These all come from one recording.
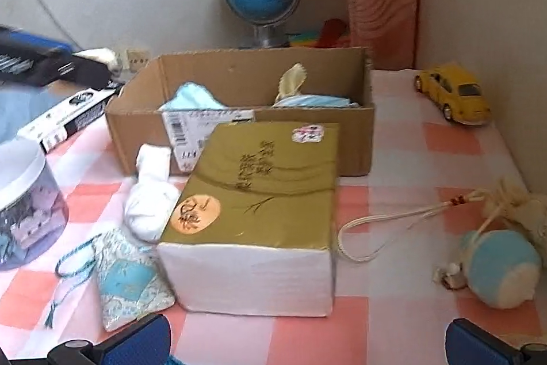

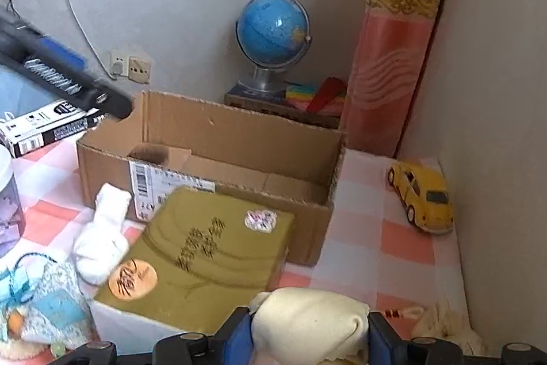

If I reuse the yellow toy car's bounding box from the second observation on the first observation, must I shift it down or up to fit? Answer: up
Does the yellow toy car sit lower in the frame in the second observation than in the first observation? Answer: yes
